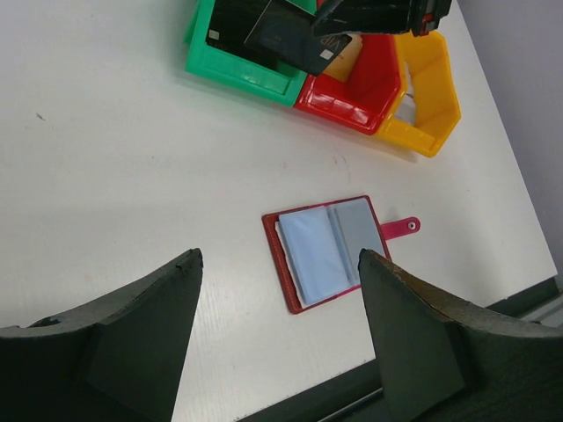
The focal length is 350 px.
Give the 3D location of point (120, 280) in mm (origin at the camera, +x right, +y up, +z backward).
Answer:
(-127, -50, -268)

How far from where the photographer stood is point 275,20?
29.1cm

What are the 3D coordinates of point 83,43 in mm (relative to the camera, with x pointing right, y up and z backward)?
(-178, 153, -303)

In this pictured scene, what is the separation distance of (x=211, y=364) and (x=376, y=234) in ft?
0.79

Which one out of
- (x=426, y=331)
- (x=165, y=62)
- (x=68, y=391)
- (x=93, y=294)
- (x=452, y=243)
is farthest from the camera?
(x=452, y=243)

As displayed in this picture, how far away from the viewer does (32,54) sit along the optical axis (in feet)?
0.91

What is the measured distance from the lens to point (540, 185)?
71.0cm

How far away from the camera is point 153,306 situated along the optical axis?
0.315ft

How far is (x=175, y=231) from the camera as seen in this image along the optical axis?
11.85 inches

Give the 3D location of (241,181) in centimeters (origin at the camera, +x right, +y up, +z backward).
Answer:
(-4.3, 3.5, -35.1)

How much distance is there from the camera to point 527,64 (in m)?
0.72

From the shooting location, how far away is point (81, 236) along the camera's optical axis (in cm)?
26.2

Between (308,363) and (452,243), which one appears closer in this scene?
(308,363)

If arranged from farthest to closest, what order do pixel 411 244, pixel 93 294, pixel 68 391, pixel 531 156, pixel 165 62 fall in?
1. pixel 531 156
2. pixel 411 244
3. pixel 165 62
4. pixel 93 294
5. pixel 68 391

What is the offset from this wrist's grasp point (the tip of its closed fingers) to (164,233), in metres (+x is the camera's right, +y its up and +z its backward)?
(-0.101, 0.003, -0.146)

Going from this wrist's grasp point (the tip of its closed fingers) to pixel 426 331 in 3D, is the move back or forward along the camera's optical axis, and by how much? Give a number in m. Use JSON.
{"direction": "back", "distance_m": 0.068}

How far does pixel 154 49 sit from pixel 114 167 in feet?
0.44

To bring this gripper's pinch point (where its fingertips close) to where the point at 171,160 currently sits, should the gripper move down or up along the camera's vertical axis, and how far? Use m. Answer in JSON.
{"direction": "up", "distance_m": 0.069}

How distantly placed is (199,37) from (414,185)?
0.35 metres

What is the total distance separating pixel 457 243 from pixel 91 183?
0.49 m

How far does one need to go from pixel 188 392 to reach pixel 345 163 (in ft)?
1.00

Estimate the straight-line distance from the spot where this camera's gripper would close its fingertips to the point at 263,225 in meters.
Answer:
0.20

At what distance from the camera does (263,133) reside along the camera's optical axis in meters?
0.38

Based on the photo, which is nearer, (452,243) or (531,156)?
(452,243)

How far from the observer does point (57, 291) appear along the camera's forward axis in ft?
0.80

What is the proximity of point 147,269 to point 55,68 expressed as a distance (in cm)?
18.5

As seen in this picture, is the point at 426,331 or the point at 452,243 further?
the point at 452,243
